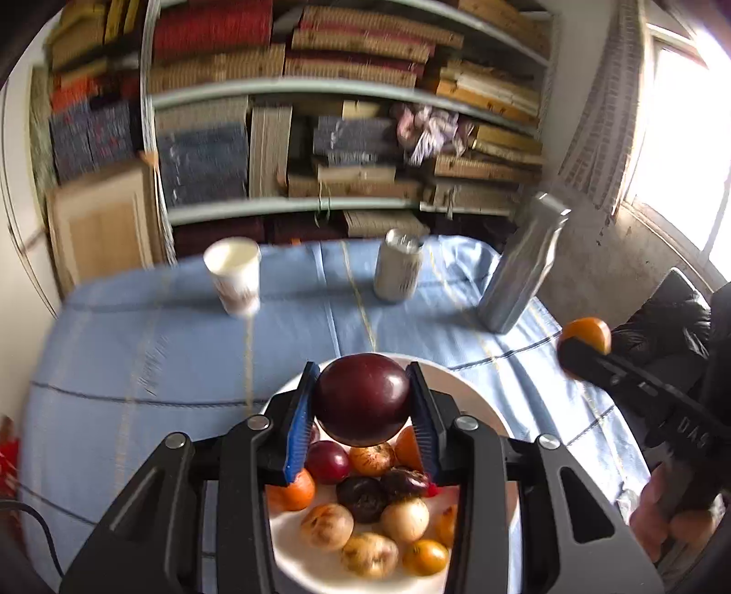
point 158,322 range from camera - 32.2 cm
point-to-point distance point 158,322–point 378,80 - 110.2 cm
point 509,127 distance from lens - 110.4 cm
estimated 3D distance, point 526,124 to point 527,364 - 138.6 cm
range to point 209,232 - 112.6 cm
